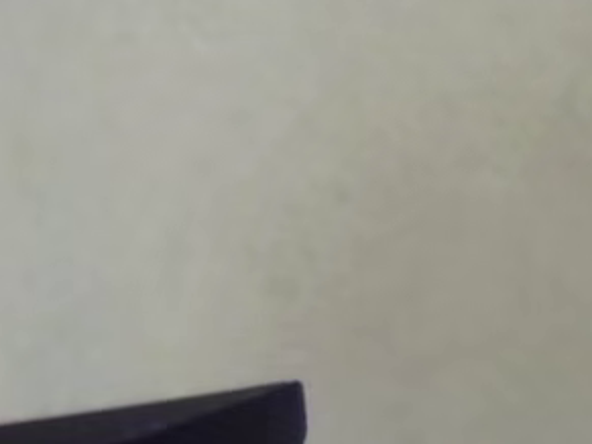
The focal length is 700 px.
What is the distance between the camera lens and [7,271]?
0.760 feet

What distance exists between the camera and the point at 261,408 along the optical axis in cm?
9.6

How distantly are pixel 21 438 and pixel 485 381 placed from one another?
171 millimetres

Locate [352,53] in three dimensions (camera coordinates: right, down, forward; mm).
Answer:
(17, -55, 227)

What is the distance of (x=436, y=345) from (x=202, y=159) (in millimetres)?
95

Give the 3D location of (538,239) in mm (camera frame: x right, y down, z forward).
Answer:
(76, 6, 213)

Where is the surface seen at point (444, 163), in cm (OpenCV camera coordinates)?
(4.7, -1.8, 21.9)

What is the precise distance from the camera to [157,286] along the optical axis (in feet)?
0.74

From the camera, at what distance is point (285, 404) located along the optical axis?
0.342 feet

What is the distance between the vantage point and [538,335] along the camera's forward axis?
0.687ft

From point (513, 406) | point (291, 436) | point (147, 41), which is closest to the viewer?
point (291, 436)

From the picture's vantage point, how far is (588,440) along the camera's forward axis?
20.4cm

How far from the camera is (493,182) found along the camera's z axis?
217mm

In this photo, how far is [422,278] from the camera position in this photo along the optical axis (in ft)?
0.71

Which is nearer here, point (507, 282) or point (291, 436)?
point (291, 436)

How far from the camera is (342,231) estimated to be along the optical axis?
220 mm

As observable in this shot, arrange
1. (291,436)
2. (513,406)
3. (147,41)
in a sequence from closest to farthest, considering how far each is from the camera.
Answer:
(291,436) → (513,406) → (147,41)

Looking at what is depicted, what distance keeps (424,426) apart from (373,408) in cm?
1.7

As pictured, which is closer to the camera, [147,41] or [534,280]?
[534,280]

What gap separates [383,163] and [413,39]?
0.04m

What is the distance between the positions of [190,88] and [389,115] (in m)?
0.07

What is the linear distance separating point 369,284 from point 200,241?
0.183ft

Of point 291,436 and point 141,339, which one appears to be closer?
point 291,436
